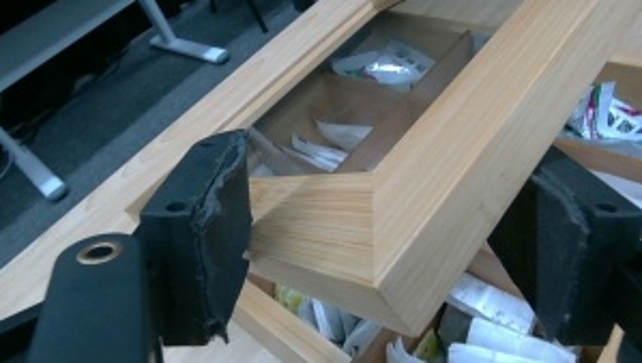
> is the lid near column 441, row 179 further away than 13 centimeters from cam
no
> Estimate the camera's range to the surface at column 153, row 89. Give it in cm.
191.3 centimeters
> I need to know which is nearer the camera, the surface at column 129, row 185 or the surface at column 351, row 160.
the surface at column 351, row 160
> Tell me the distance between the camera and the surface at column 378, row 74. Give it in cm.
31.3 centimeters
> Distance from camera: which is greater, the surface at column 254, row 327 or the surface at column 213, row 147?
the surface at column 254, row 327
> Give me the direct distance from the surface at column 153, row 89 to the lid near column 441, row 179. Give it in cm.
199.8 centimeters
